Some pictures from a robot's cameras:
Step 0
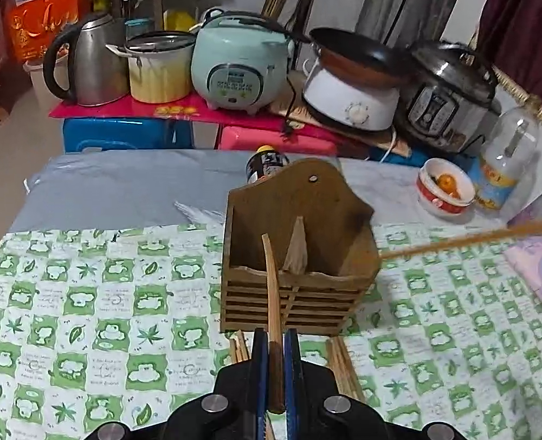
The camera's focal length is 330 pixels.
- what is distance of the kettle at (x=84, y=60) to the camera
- about 60.8 cm
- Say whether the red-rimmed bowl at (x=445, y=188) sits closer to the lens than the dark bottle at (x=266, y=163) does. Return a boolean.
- false
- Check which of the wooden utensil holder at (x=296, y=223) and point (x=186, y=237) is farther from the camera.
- point (x=186, y=237)
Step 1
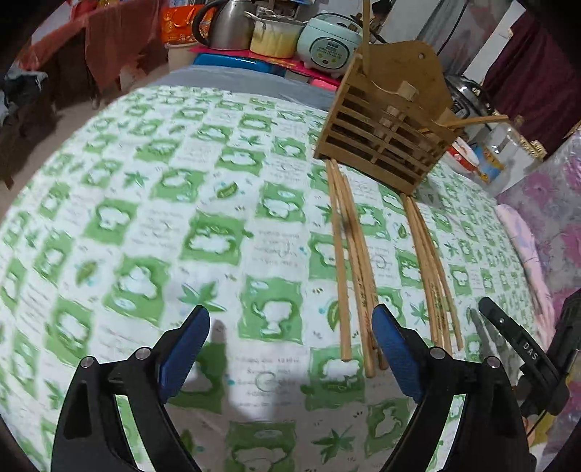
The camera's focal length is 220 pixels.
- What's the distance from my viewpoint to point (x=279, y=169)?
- about 21.4 cm
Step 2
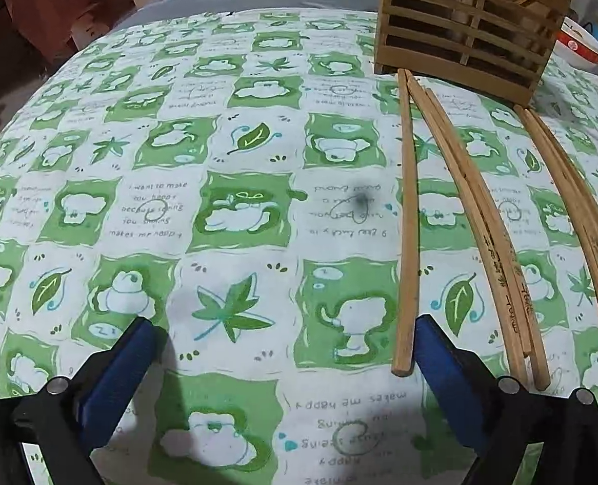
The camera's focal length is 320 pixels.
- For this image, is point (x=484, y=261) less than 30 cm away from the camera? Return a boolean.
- true
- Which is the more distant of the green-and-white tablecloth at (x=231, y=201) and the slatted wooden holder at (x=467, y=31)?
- the slatted wooden holder
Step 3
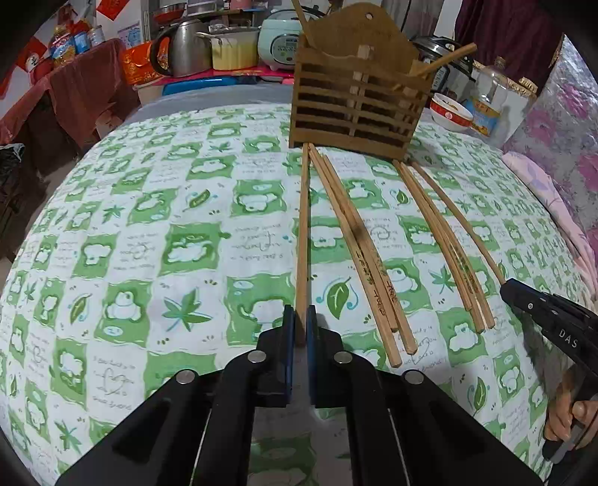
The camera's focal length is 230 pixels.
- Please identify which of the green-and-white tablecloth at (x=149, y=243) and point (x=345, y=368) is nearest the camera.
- point (x=345, y=368)
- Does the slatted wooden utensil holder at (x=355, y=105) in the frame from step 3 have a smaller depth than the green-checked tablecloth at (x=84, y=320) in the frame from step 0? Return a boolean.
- true
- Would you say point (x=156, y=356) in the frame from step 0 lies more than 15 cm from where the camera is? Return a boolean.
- true
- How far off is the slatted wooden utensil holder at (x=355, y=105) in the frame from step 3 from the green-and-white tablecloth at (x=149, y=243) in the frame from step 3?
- about 23.0 cm
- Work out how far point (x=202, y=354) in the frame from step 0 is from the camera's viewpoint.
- about 33.2 cm
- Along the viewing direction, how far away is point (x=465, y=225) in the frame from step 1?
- about 30.0 cm
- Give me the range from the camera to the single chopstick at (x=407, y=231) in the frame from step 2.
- about 13.4 cm
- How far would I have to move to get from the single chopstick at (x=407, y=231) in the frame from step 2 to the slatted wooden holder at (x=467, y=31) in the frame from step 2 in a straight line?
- about 16.8 cm
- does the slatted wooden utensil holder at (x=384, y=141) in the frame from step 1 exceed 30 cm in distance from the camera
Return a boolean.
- false
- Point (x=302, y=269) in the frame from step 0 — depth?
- about 29.0 cm
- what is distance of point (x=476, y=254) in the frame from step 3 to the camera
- about 17.6 cm
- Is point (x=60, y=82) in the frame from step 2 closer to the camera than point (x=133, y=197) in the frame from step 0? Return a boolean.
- true
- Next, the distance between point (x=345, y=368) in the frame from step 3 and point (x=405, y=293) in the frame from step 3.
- about 9.3 cm
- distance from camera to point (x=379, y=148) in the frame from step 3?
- about 23.8 cm
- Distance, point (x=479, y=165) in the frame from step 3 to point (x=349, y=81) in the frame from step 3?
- about 31.7 cm
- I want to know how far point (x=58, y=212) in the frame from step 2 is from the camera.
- about 13.6 cm
